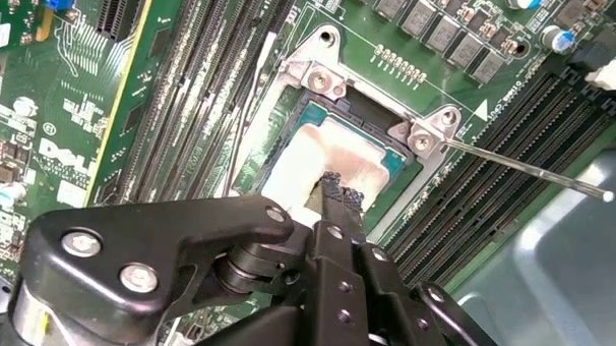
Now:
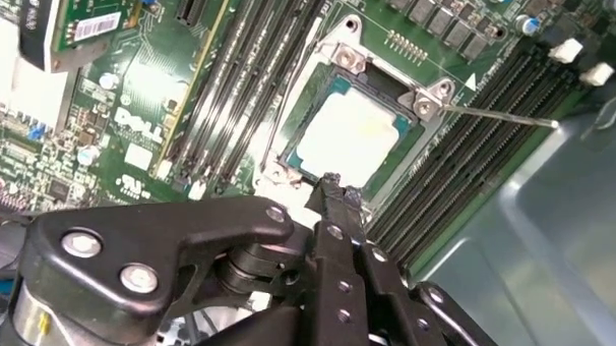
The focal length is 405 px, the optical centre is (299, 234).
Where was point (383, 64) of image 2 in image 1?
[369, 88]
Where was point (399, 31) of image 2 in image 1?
[390, 45]
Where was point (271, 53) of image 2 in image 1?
[225, 73]
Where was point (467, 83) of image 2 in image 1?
[476, 112]
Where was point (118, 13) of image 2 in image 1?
[6, 25]
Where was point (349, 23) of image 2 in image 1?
[324, 36]
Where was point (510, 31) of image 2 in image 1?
[535, 46]
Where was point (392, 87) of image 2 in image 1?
[381, 115]
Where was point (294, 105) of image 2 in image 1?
[257, 137]
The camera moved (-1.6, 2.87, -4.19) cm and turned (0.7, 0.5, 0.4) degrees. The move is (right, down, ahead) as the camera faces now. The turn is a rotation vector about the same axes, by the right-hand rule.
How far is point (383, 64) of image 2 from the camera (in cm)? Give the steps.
Same point in image 1: (369, 88)
Lens distortion: small
Without the rotation = (369, 88) rotated by (-0.7, -0.5, -0.4) degrees = (364, 93)
Disparity in y = 93 − 64 = 29 px
Pixels from centre = 93 − 234 = -141 px
Depth = (focal length × move down − pixels from centre × move ahead) ÷ disparity = (405 × 2.87 − (-141) × (-4.19)) ÷ 29 = (1162.35 − 590.79) ÷ 29 = 571.56 ÷ 29 = 19.7 cm
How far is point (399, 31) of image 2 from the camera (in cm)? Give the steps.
Same point in image 1: (390, 45)
Lens distortion: small
Without the rotation = (390, 45) rotated by (-0.7, -0.5, -0.4) degrees = (385, 51)
Disparity in y = 51 − 31 = 20 px
Pixels from centre = 51 − 234 = -183 px
Depth = (focal length × move down − pixels from centre × move ahead) ÷ disparity = (405 × 2.87 − (-183) × (-4.19)) ÷ 20 = (1162.35 − 766.77) ÷ 20 = 395.58 ÷ 20 = 19.8 cm
